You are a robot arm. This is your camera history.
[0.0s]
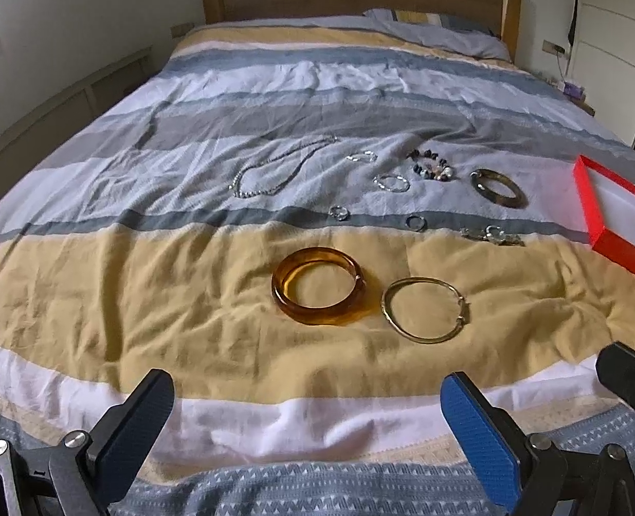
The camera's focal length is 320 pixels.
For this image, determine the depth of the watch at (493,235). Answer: 0.297 metres
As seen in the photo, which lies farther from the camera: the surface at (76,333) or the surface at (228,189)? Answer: the surface at (228,189)
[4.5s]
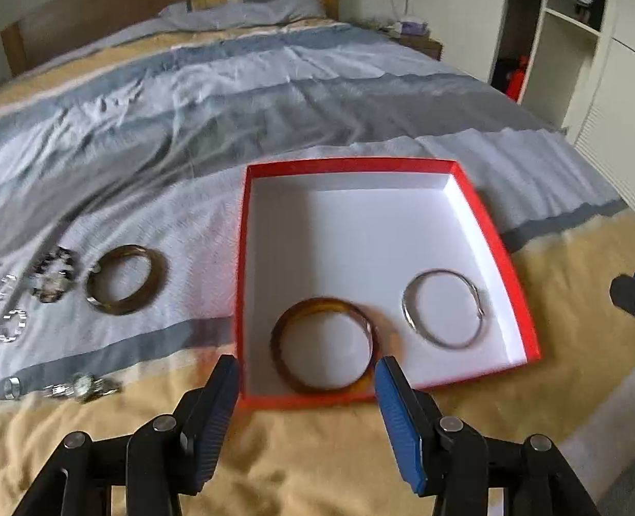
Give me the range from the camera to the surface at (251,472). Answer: 0.157 metres
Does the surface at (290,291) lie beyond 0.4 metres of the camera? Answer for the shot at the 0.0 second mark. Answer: no
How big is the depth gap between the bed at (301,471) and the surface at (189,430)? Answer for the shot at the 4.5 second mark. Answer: 0.094 metres
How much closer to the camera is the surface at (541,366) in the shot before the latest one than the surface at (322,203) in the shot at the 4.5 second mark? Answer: 0.110 metres
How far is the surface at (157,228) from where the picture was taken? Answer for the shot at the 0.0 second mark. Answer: 0.312 metres
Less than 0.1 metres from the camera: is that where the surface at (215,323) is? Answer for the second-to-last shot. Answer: no
